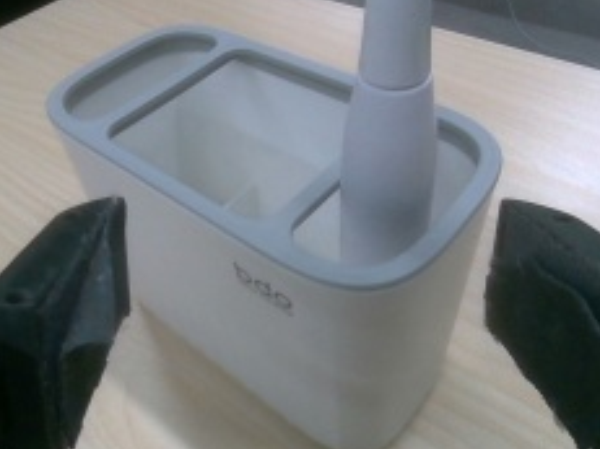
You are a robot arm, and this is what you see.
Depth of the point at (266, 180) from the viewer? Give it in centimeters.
Approx. 25.7 cm.
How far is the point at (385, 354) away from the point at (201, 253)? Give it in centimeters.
Approx. 6.0 cm.
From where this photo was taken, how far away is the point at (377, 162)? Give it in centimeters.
Approx. 13.5 cm.
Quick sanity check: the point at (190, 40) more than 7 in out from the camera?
Yes.
